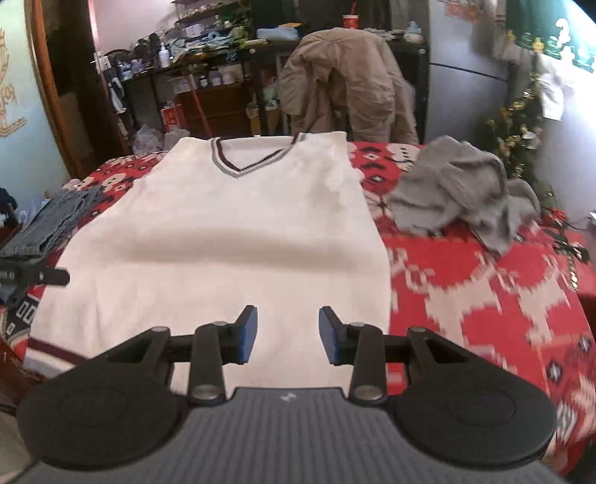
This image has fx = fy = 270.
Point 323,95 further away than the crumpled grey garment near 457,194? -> Yes
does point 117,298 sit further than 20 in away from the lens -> No
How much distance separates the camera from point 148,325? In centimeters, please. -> 23.9
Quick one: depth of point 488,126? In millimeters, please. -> 1079
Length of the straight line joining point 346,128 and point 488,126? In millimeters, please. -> 816
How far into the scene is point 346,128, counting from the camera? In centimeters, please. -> 113.0
